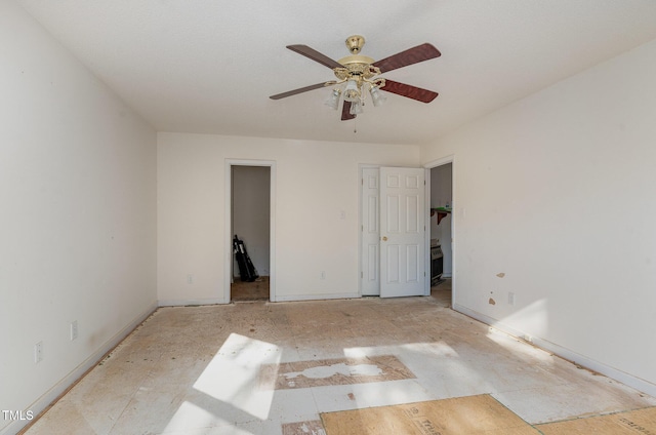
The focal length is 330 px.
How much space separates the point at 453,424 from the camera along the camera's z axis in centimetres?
195

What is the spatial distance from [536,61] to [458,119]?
1.44m

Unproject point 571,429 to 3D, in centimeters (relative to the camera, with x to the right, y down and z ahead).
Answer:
(139, 121, 190)

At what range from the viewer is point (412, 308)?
454cm

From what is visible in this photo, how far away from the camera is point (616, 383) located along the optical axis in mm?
2420

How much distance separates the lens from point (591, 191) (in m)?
2.67

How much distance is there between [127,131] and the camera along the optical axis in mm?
3549

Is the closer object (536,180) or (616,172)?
(616,172)

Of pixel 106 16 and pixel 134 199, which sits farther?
pixel 134 199

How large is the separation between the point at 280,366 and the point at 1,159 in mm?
2246

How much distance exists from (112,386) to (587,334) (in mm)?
3681

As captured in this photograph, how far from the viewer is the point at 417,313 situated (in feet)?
14.1

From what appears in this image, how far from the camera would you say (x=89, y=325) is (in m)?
2.69

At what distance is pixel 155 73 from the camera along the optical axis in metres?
2.79

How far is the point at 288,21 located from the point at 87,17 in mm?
1232

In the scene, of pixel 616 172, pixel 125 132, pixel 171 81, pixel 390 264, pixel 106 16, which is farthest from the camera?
pixel 390 264

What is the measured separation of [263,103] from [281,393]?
270 cm

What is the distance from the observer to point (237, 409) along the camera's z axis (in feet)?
6.89

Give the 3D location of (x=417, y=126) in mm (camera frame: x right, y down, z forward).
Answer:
(1170, -1183, 4328)

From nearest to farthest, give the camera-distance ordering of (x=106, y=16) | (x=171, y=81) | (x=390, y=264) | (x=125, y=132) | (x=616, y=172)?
(x=106, y=16), (x=616, y=172), (x=171, y=81), (x=125, y=132), (x=390, y=264)

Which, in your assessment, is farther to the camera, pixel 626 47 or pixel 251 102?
pixel 251 102

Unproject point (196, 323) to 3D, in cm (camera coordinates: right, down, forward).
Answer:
(-153, 123, 384)

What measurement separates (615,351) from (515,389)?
86cm
